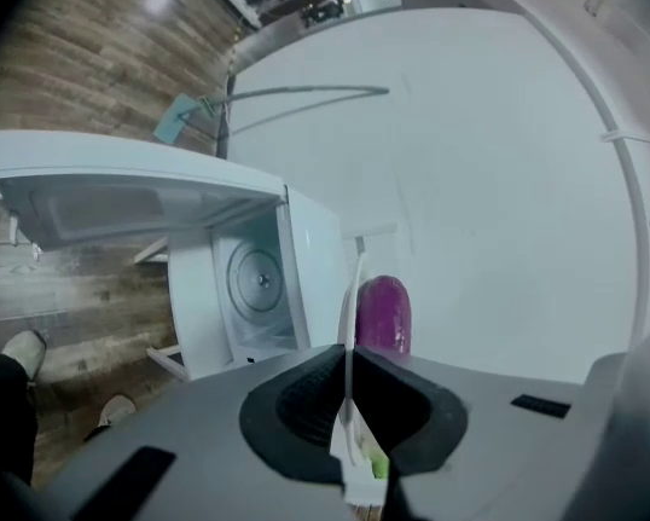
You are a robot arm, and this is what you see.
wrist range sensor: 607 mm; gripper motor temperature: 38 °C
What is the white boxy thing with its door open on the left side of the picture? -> It looks like a microwave oven.
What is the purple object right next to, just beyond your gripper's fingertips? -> A thin white upright object
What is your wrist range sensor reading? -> 607 mm
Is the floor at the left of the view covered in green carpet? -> No, it looks like wood.
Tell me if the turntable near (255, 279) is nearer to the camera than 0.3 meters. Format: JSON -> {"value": false}
